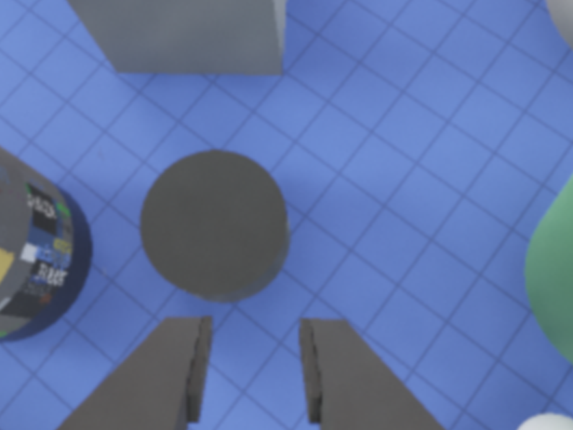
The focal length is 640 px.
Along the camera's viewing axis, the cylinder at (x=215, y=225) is 15.3 centimetres out.
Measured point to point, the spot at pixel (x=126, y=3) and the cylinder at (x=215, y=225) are 5.6 centimetres apart.
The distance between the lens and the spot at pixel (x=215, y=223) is 15.4 centimetres.
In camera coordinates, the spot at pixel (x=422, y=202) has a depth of 17.4 centimetres.
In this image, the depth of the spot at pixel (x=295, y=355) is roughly 16.7 centimetres.
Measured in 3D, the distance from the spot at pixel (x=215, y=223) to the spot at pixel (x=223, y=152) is 1.8 centimetres.
